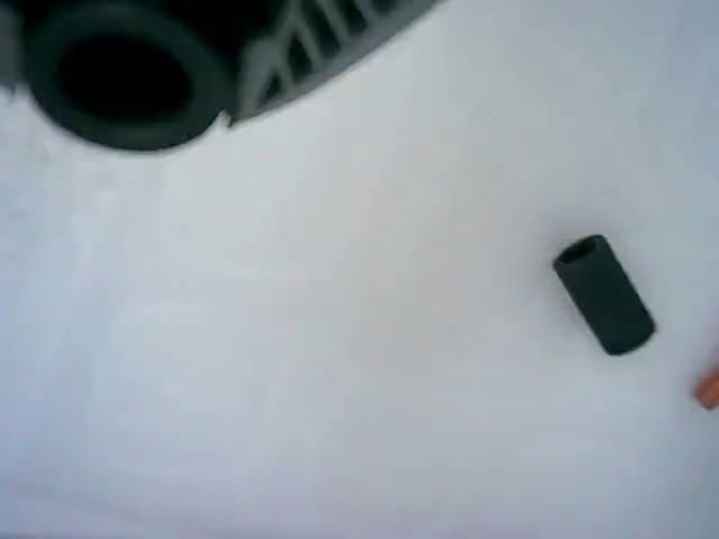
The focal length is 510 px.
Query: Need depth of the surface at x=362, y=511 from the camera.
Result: 0.285 metres
